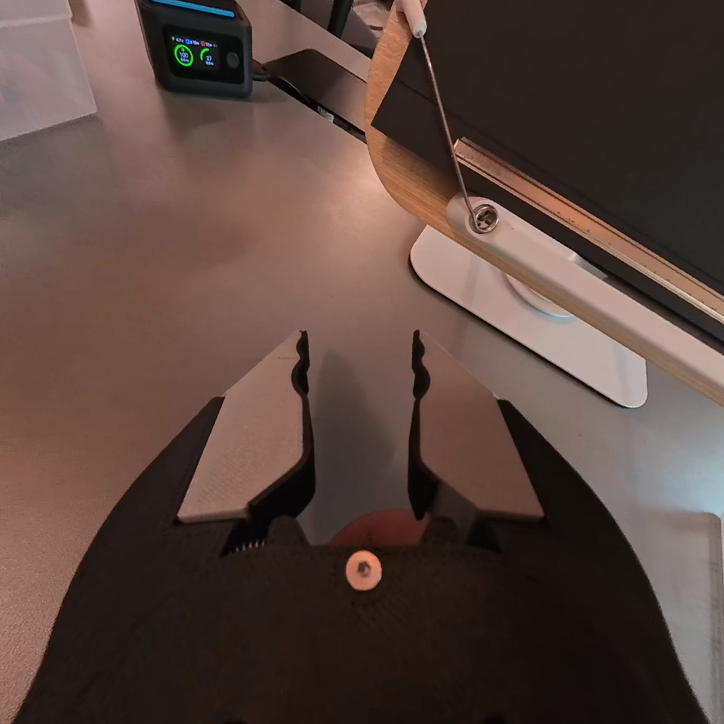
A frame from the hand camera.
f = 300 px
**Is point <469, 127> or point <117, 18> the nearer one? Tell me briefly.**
Comparing point <469, 127> and point <117, 18>, the smaller distance from the camera belongs to point <469, 127>.

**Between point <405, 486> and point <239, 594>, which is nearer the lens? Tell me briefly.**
Comparing how far point <239, 594> and point <405, 486> are from the camera, the nearer is point <239, 594>.

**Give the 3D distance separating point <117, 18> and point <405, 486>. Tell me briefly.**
The straight-line distance between point <117, 18> and point <405, 486> is 0.463 m.

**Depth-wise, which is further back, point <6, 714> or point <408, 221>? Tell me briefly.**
Between point <6, 714> and point <408, 221>, the more distant from the lens is point <408, 221>.

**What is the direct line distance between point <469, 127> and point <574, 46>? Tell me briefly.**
Between point <469, 127> and point <574, 46>, the distance is 0.039 m.

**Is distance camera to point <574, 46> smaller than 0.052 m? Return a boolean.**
false

